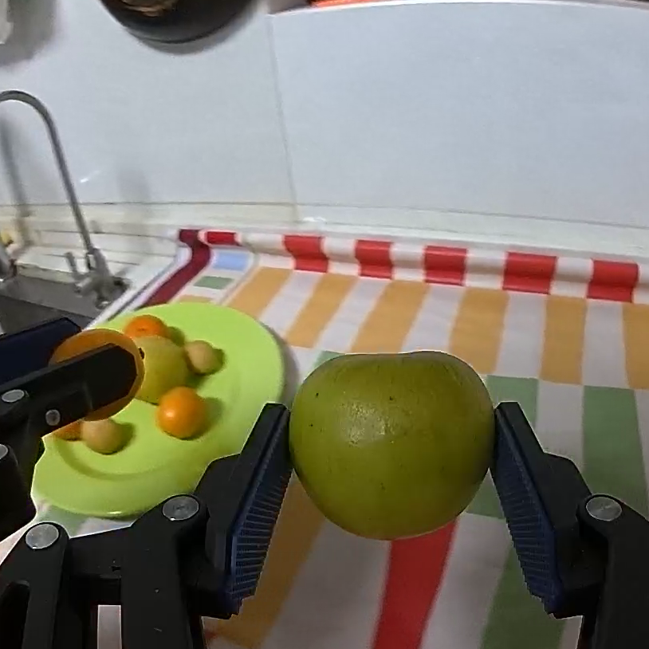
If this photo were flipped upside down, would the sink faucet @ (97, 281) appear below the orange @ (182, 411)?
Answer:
Yes
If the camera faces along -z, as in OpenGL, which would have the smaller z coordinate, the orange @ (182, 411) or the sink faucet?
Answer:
The sink faucet
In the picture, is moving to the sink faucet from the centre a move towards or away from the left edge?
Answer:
Towards
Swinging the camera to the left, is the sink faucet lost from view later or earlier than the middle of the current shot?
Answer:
Later
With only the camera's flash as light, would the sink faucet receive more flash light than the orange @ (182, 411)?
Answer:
No
